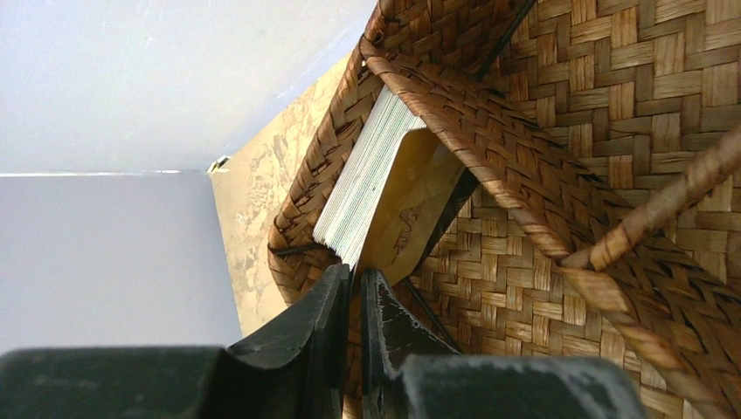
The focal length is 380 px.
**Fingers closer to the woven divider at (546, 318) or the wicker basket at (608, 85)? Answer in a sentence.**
Of the wicker basket and the woven divider at (546, 318), the one the claw is nearest to is the woven divider.

